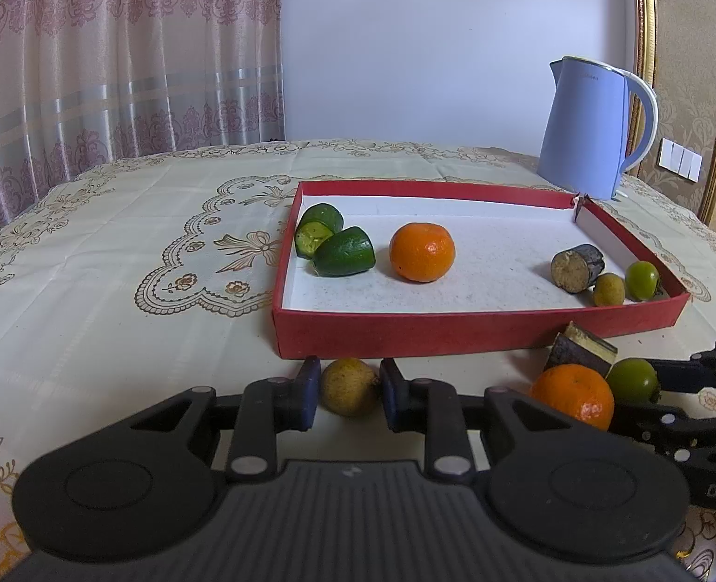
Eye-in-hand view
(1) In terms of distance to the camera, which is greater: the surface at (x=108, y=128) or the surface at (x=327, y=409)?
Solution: Out of the surface at (x=108, y=128) and the surface at (x=327, y=409), the one further from the camera is the surface at (x=108, y=128).
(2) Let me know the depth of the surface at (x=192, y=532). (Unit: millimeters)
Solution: In camera coordinates, the surface at (x=192, y=532) has a depth of 40 millimeters.
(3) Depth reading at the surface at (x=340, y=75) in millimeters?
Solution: Along the camera's viewing axis, the surface at (x=340, y=75) is 1061 millimeters out.
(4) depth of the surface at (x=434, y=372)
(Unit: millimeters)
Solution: The surface at (x=434, y=372) sits 172 millimeters from the camera.
